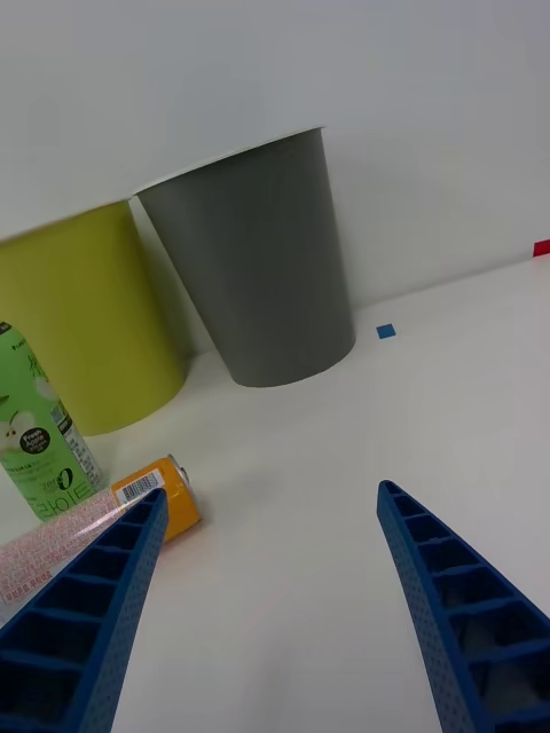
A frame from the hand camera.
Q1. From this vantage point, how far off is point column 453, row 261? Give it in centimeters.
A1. 59.3 cm

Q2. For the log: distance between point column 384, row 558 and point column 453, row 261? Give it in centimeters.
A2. 45.8 cm

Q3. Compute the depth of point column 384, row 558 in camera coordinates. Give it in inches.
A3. 9.8 in

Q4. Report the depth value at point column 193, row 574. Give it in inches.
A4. 11.1 in

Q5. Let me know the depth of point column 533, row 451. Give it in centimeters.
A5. 28.5 cm

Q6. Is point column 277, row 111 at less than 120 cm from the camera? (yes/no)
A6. yes

